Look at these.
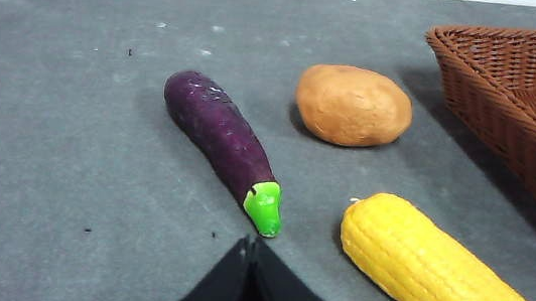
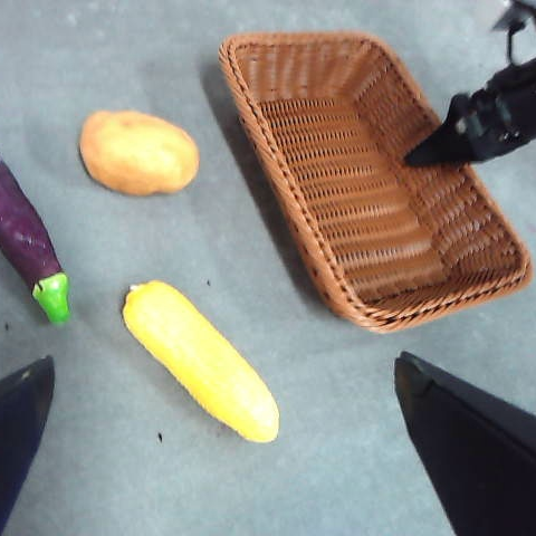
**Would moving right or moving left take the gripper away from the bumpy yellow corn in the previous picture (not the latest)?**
left

